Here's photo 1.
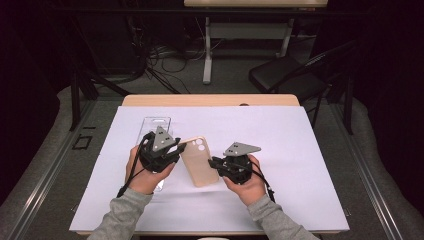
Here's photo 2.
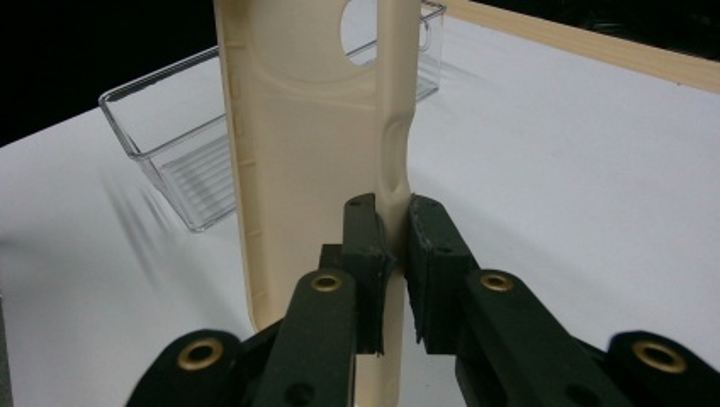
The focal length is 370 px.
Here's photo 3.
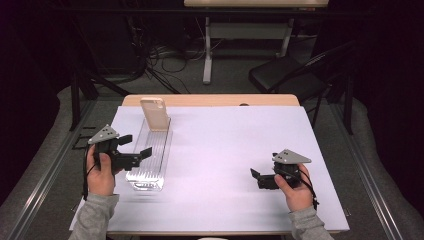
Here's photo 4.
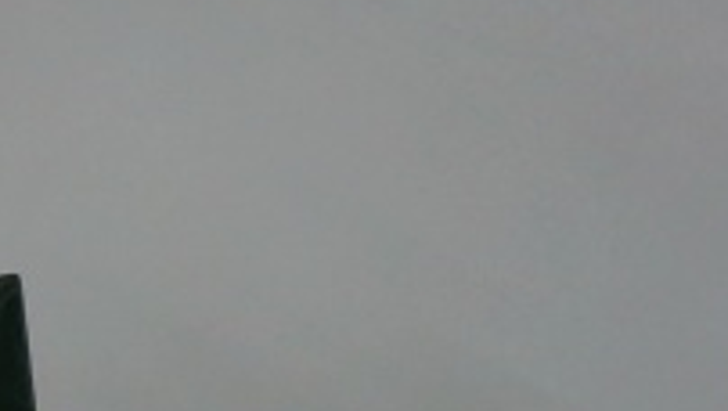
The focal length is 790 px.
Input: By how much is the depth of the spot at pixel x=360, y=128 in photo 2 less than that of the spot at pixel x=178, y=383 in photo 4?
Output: 10.0 cm
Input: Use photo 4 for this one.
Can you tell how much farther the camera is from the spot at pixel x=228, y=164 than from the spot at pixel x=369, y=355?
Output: ~4.7 cm
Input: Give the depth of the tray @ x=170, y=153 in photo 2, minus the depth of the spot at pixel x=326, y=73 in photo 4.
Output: -5.9 cm
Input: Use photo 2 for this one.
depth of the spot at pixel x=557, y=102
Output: ~31.0 cm
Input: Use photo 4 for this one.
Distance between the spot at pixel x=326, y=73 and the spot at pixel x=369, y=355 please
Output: ~11.8 cm
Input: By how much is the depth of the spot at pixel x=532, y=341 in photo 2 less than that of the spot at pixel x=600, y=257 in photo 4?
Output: 17.4 cm
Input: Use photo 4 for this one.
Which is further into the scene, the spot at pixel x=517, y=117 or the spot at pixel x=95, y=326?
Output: the spot at pixel x=517, y=117
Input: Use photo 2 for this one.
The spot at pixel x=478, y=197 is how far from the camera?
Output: ~25.1 cm
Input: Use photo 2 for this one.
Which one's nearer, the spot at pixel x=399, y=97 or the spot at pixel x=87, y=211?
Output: the spot at pixel x=399, y=97
